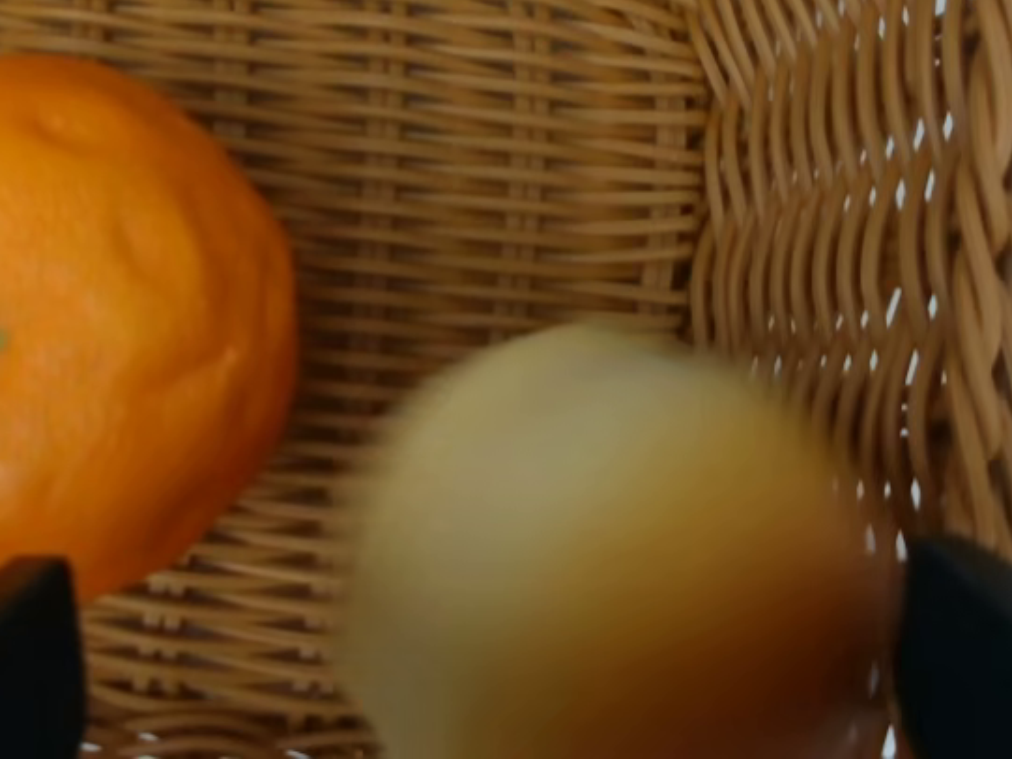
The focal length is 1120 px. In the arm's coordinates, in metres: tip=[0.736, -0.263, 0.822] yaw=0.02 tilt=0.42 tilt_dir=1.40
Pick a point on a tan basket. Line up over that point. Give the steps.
Tan basket: pixel (466, 143)
Going straight down, the gripper lands at: (477, 579)
Error right in the picture ≈ 0.006 m
Error up in the picture ≈ 0.065 m
Picture right, in the arm's axes = (cos(yaw), sin(yaw)) = (cos(0.02), sin(0.02)) = (1.000, 0.020)
Picture up, in the arm's axes = (-sin(yaw), cos(yaw)) = (-0.020, 1.000)
Move = error right × picture right + error up × picture up = 0.006 × (1.000, 0.020) + 0.065 × (-0.020, 1.000) = (0.005, 0.065) m
Goal = tip + move = (0.736, -0.263) + (0.005, 0.065) = (0.741, -0.198) m
Length of the move = √(0.005² + 0.065²) = 0.065 m
Already lined up (within 0.02 m)? 0.065 ≥ 0.02, so no
